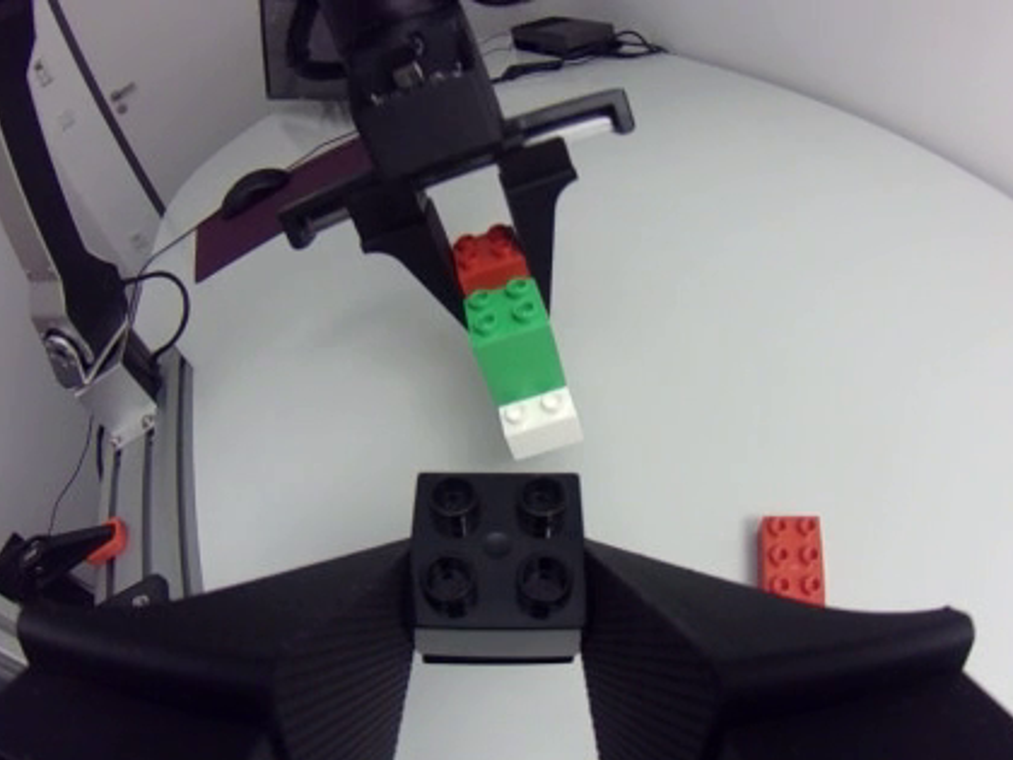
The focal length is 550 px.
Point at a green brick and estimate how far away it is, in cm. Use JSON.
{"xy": [512, 341], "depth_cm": 21.2}
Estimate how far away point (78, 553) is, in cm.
29.6
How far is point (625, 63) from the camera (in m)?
0.819
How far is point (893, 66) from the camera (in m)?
0.456
